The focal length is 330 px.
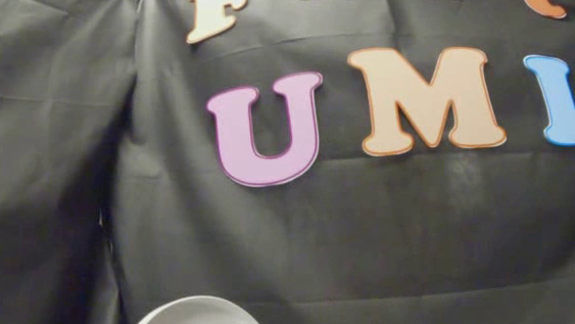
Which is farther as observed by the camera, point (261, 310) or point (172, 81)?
point (172, 81)

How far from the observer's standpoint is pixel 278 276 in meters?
0.76

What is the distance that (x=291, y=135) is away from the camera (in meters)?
0.84

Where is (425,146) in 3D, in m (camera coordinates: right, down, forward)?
(0.321, -0.054, 0.751)

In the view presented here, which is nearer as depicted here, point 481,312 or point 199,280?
point 481,312

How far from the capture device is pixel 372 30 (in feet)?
2.74

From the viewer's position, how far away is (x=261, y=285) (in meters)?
0.77

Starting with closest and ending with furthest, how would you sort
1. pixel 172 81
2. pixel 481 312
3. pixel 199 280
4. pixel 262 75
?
1. pixel 481 312
2. pixel 199 280
3. pixel 262 75
4. pixel 172 81

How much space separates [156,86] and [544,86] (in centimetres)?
114.1

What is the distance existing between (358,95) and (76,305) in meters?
0.93

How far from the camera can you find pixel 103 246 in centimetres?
84.7

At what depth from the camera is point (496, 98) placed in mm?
728

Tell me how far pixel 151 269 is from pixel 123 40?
0.92 meters

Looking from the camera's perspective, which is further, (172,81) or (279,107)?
(172,81)

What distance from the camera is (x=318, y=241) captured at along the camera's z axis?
0.77 meters

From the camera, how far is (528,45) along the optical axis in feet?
2.42

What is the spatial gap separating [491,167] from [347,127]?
0.37 m

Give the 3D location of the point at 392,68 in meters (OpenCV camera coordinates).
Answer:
(0.248, -0.282, 0.793)

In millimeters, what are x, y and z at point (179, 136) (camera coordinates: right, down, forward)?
(-313, -98, 944)

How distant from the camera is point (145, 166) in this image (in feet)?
3.08

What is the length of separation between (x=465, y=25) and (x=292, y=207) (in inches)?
30.05

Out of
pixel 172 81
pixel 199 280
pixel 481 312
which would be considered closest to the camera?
pixel 481 312

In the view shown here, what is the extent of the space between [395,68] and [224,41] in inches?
20.61
